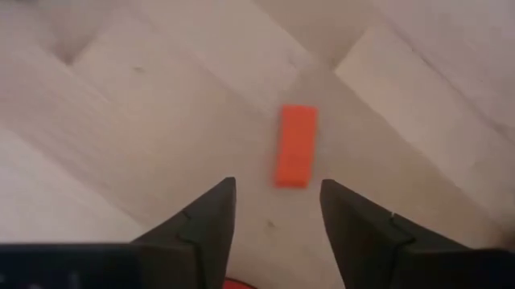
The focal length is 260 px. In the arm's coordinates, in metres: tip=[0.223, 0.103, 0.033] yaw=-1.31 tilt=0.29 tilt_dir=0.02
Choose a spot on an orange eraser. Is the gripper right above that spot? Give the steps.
Orange eraser: at (295, 146)
Spot straight below the gripper: (268, 169)
Gap right in the picture: about 0.016 m
Gap up in the picture: about 0.013 m
Picture right, in the arm's axes = (cos(yaw), sin(yaw)) = (cos(-1.31), sin(-1.31)) = (0.258, -0.966)
Picture up, in the arm's axes = (-sin(yaw), cos(yaw)) = (0.966, 0.258)
Move = gap right * picture right + gap up * picture up = 0.016 * (0.258, -0.966) + 0.013 * (0.966, 0.258) = (0.017, -0.012) m
Target = tip + move = (0.223, 0.103) + (0.017, -0.012) = (0.240, 0.091) m
Distance to move = sqrt(0.017^2 + (-0.012)^2) = 0.021 m
Lined up (within 0.02 m)? 0.021 >= 0.02, so no
